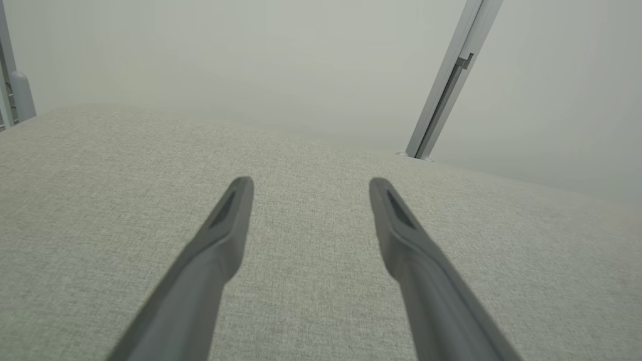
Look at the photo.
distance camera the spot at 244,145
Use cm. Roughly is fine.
Somewhere near 39 centimeters.

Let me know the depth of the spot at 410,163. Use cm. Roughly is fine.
45 centimeters or so.

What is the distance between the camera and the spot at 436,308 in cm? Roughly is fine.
6 centimeters or so.

